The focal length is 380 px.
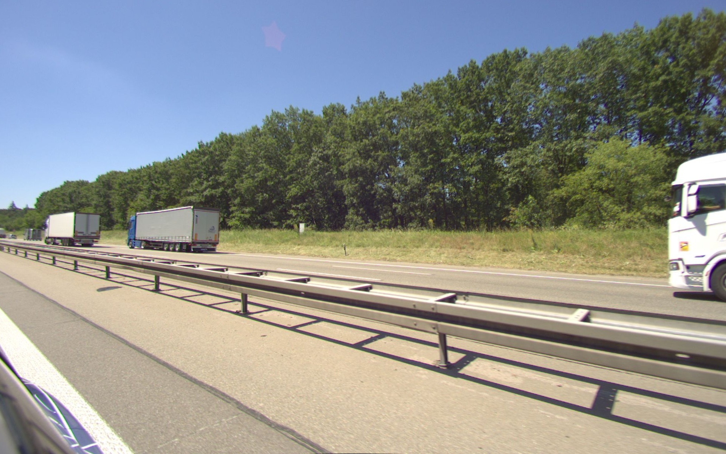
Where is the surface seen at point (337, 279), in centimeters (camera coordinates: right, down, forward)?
(-71, 187, 1360)

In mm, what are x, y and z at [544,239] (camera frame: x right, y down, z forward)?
(11693, 856, 23563)

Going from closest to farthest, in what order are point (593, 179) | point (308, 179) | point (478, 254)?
point (478, 254)
point (593, 179)
point (308, 179)

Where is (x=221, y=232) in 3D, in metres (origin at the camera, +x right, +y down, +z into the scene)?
(-11.89, 0.54, 33.06)

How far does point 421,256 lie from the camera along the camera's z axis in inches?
1060

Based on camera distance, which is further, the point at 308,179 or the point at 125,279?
the point at 308,179

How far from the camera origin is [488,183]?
148 feet

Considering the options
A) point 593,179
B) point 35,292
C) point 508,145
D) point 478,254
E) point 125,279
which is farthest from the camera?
point 508,145

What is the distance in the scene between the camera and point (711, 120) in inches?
1072

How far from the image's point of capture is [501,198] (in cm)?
4395

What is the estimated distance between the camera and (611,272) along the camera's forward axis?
19.0m

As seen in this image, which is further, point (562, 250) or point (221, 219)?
point (221, 219)

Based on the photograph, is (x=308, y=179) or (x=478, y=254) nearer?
(x=478, y=254)

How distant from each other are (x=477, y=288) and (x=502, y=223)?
96.7 feet

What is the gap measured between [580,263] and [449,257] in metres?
7.75

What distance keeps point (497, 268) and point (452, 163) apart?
81.4ft

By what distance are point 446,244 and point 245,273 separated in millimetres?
16296

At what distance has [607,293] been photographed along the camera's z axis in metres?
11.1

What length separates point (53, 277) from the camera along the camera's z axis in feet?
41.9

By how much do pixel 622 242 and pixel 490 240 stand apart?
761cm

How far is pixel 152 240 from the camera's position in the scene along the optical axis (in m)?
38.7

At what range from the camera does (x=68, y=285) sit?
10551 millimetres

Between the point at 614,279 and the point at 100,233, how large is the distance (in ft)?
161
